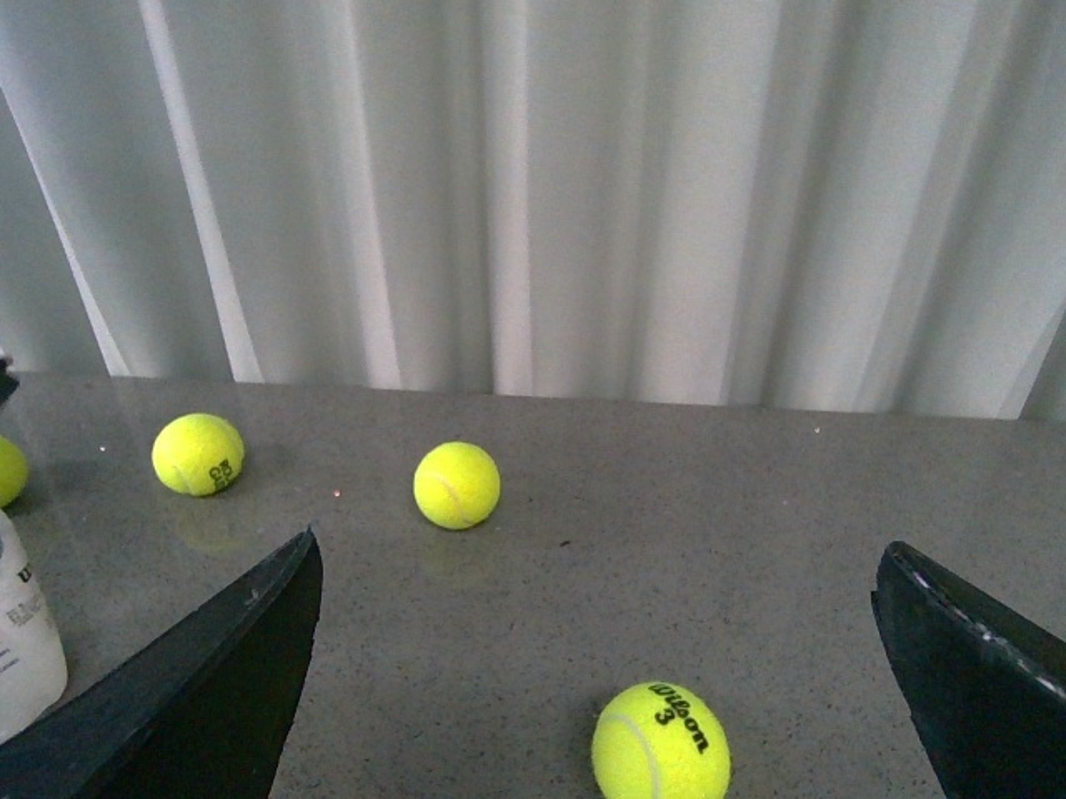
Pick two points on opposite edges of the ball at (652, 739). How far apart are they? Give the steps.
True size ~ 6.5 cm
Opposite edges: (592, 739), (727, 739)
Apparent size = 727 - 592 = 135 px
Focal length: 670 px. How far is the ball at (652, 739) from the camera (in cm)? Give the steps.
Depth = focal length * true size / apparent size = 670 * 6.5 / 135 = 32.3 cm
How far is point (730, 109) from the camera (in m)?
0.56
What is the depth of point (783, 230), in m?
0.64
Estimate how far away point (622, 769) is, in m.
0.30
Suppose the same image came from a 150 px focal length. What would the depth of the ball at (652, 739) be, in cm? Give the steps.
Depth = focal length * true size / apparent size = 150 * 6.5 / 135 = 7.2 cm
